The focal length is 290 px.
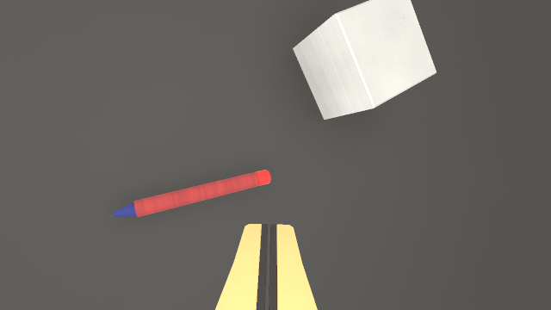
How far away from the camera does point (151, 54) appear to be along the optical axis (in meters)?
0.156

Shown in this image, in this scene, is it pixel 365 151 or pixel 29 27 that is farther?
pixel 365 151

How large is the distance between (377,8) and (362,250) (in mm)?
152

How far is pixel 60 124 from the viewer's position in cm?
14.1

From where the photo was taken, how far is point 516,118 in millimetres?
269

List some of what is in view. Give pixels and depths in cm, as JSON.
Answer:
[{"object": "block", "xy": [364, 57], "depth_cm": 14.6}, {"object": "pen", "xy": [193, 195], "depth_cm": 15.5}]

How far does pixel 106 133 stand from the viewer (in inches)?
5.82

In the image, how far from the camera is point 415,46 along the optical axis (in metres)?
0.158

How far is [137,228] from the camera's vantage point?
15.3 cm

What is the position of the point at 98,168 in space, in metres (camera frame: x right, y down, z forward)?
(-0.089, 0.007, 0.147)

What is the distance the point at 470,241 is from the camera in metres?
0.246

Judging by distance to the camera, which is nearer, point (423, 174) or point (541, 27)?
point (423, 174)

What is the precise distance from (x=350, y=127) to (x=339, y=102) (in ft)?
0.120

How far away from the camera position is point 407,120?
221 mm

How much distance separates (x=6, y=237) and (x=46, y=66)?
3.18 inches

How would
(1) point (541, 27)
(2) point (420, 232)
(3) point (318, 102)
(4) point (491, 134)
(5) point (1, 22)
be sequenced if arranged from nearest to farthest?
(5) point (1, 22), (3) point (318, 102), (2) point (420, 232), (4) point (491, 134), (1) point (541, 27)

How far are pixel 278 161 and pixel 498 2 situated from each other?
0.840 feet

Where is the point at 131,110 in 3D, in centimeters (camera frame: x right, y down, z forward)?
(-7.5, -2.3, 15.2)
